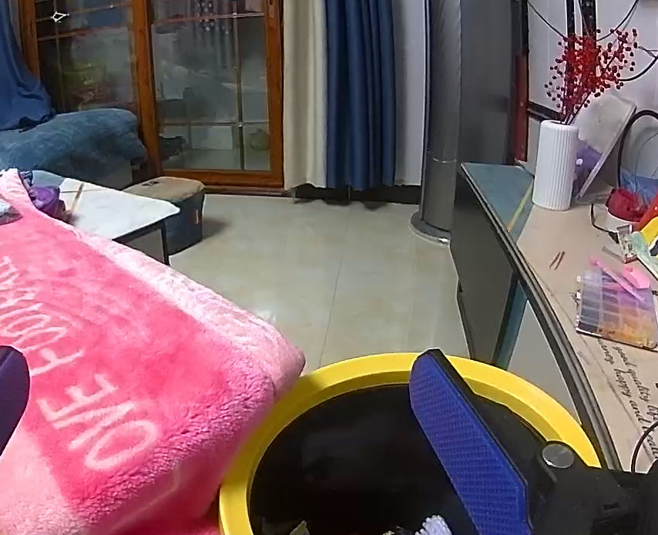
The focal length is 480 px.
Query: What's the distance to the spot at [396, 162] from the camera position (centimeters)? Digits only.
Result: 226.4
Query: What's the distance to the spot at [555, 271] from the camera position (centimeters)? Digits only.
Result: 74.8
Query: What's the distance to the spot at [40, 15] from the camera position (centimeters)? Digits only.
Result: 221.2
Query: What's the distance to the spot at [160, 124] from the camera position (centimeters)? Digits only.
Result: 255.3
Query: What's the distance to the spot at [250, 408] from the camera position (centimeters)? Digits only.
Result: 29.6
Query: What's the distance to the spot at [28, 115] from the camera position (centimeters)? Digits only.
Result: 206.3
